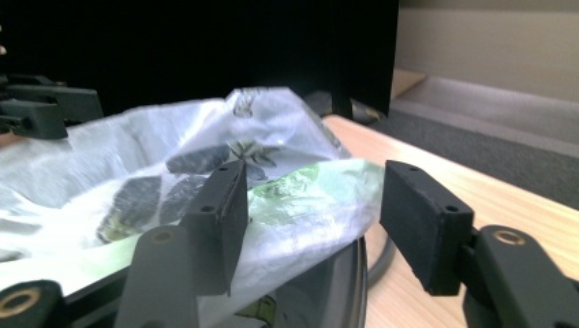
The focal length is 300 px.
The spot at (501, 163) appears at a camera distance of 1335 millimeters.
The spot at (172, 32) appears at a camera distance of 1169 millimeters.
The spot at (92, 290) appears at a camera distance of 62 millimeters.
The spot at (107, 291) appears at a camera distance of 65 millimeters.
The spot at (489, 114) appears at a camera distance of 1628 millimeters.
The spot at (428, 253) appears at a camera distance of 77 millimeters.
